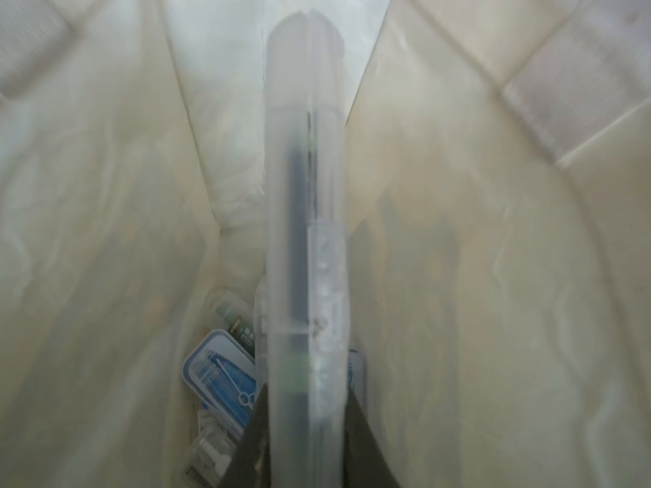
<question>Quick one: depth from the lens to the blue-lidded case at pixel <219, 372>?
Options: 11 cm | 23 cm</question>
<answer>23 cm</answer>
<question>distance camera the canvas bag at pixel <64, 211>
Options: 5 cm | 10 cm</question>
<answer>10 cm</answer>
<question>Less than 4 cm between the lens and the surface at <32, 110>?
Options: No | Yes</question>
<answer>No</answer>
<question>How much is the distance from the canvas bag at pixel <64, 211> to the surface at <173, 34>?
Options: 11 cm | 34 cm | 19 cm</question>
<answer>11 cm</answer>
